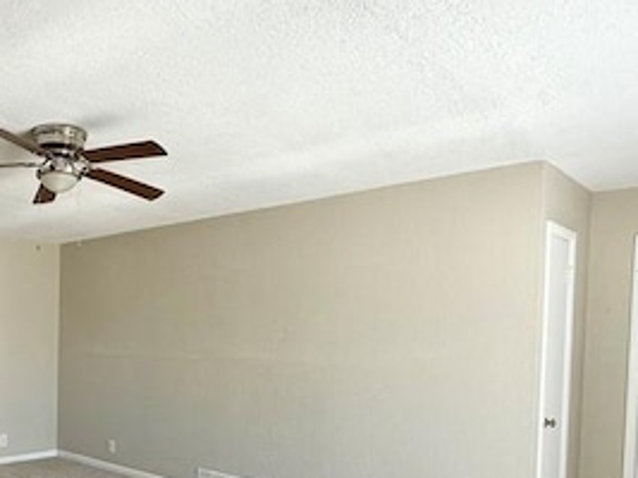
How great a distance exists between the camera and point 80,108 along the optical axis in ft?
9.45

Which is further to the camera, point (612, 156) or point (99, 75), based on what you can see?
point (612, 156)

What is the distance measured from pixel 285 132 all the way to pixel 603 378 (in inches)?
115

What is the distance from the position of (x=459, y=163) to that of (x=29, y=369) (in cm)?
470

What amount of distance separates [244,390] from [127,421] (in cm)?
154

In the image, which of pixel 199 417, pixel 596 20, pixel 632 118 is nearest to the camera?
pixel 596 20

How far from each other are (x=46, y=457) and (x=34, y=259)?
7.23ft

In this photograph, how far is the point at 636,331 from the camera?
16.0ft

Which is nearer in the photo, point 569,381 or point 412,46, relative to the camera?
point 412,46

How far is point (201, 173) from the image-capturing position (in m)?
4.15

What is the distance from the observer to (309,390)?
16.0 feet

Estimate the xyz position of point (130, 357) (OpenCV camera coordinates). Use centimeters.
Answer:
(-187, 115, 599)

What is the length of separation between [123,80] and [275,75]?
62cm

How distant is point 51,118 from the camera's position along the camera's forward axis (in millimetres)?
2950

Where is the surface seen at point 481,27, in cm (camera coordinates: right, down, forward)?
(48, -67, 254)

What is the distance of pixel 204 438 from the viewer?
211 inches

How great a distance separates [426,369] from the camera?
443cm

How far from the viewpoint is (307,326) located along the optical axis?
16.3 feet

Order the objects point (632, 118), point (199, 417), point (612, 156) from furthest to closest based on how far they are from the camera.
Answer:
1. point (199, 417)
2. point (612, 156)
3. point (632, 118)

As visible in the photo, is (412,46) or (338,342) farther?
(338,342)

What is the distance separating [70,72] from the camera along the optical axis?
2534 mm

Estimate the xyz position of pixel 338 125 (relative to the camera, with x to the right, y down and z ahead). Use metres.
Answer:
(0.04, -0.53, 3.44)

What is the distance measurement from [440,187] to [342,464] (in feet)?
6.57
